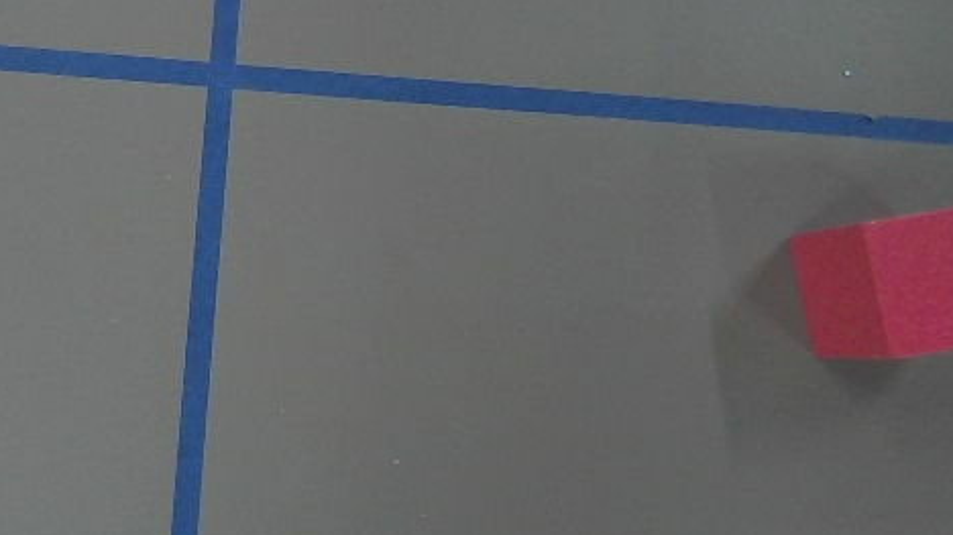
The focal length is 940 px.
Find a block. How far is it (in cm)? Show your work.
Position in the image: (909, 285)
Edge pixels: (890, 217), (913, 354)
Size in the image = sqrt((913 - 890)^2 + (354 - 217)^2) = 139 px
Physical size ≈ 4.9 cm
Distance from the camera = focal length * physical size / size in the image = 940 * 4.9 / 139 = 33.1 cm
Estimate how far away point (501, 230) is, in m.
0.38
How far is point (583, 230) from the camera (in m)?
0.38
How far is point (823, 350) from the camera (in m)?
0.38
